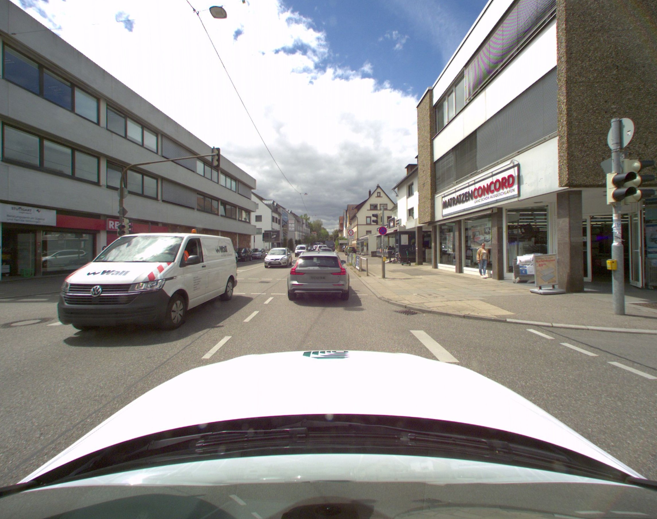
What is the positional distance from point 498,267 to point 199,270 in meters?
10.9

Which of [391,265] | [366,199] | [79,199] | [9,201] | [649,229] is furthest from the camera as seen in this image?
[366,199]

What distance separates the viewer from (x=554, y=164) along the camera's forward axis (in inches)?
314

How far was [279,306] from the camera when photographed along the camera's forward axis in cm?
753

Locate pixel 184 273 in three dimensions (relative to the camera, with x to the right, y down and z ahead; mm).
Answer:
(-2970, 284, 5662)

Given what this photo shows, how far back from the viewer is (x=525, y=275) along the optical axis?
10.8 metres

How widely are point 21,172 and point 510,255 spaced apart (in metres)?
22.1

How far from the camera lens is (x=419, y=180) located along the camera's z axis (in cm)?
1852

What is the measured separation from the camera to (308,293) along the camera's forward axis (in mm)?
7930

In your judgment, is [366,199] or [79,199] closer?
[79,199]

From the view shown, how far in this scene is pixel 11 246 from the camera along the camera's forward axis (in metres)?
14.0

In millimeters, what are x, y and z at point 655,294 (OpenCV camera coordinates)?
(8421, 865, 7453)

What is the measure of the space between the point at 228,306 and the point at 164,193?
64.6 ft

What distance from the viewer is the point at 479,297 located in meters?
7.75

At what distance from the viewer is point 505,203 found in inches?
416

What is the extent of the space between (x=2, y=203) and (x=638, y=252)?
2378cm

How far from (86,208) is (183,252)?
47.2 feet

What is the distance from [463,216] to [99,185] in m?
20.9

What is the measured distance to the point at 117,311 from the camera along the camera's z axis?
5044 mm

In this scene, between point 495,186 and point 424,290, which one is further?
point 495,186

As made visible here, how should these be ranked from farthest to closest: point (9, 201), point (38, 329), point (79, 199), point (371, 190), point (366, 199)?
point (371, 190), point (366, 199), point (79, 199), point (9, 201), point (38, 329)

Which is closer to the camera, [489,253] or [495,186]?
[495,186]

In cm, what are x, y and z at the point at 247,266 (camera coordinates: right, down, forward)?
(-668, 56, 2277)
